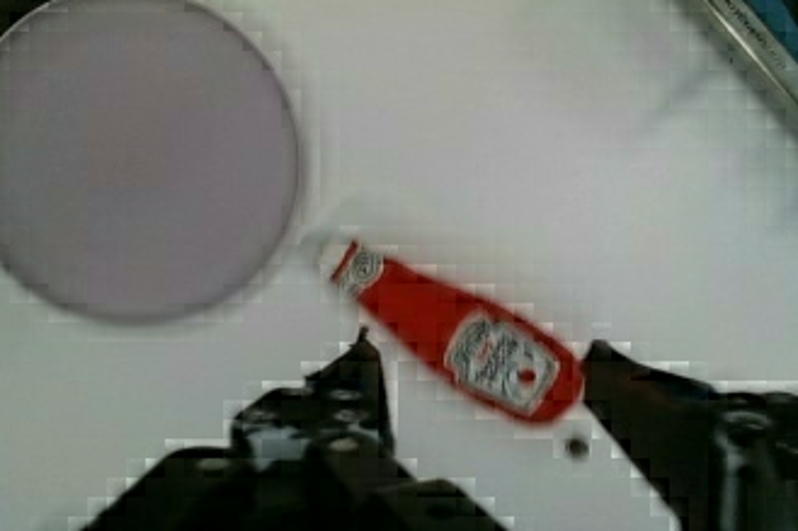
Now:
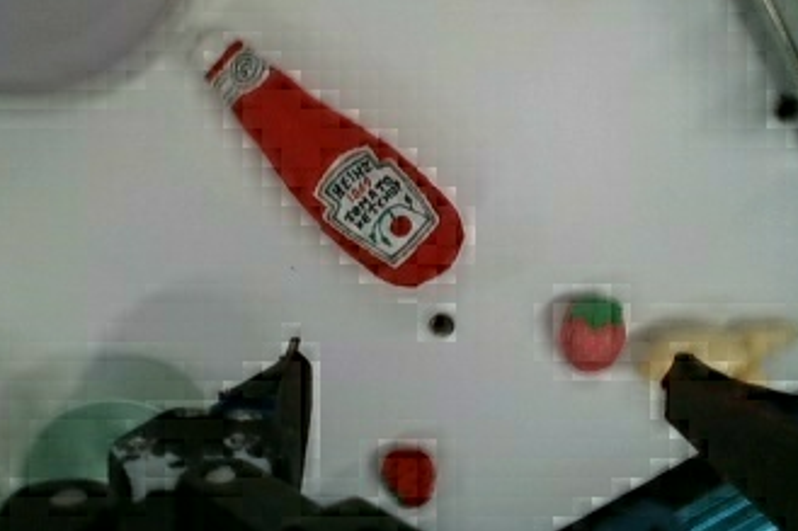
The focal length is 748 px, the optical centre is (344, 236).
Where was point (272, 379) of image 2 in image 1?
on the gripper
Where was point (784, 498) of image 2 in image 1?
on the gripper
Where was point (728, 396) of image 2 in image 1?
on the gripper
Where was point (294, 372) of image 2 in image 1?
on the gripper
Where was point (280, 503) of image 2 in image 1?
on the gripper
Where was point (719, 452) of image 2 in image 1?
on the gripper
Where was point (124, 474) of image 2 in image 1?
on the gripper
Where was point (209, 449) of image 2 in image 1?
on the gripper
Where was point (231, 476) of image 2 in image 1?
on the gripper
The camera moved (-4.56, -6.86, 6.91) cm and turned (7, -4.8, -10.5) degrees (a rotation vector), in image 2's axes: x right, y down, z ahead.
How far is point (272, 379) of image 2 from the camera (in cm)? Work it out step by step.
Match in image 1: it moves with the camera, so can't triangulate
Depth by eye: about 13.8 cm
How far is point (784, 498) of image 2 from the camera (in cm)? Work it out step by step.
Match in image 1: it moves with the camera, so can't triangulate
Depth by eye: about 12.7 cm
